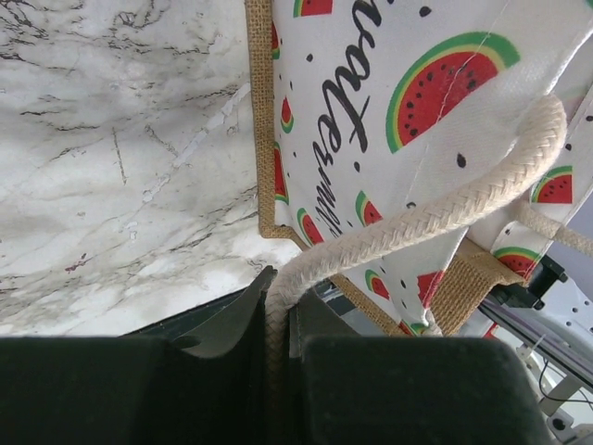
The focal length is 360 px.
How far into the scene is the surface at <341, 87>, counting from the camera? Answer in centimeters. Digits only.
15.1
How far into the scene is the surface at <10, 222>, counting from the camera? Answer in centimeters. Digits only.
17.0
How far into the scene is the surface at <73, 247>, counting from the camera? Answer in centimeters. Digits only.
19.7
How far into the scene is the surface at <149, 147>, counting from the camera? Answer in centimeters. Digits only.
19.3
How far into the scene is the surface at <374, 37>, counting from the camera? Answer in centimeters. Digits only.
13.1
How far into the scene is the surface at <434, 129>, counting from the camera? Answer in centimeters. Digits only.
11.8
